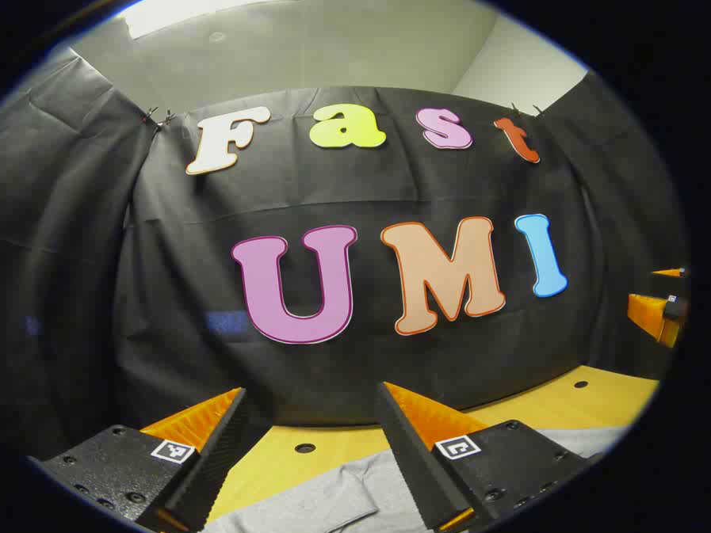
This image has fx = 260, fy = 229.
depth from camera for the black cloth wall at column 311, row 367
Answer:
60.0 cm or so.
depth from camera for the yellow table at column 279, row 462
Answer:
41.5 cm or so.
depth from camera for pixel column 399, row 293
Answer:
62.6 cm or so.
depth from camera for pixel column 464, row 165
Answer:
73.1 cm or so.
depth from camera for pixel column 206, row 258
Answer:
60.9 cm or so.
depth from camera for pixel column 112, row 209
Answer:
46.7 cm or so.
